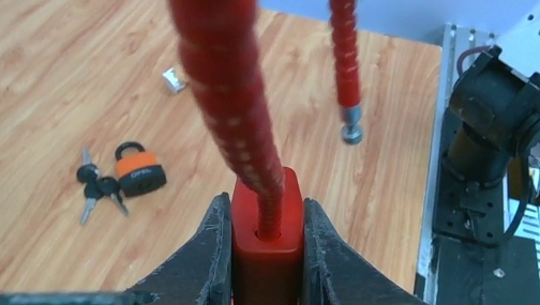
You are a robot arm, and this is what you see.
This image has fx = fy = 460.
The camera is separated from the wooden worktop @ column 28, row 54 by 0.638 m.
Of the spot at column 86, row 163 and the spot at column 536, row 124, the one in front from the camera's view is the spot at column 536, row 124.
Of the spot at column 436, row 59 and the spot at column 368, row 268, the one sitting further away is the spot at column 436, row 59.
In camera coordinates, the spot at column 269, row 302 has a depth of 0.117 m.
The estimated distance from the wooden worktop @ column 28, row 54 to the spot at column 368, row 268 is 0.669 m.
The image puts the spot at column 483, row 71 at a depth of 0.429 m.
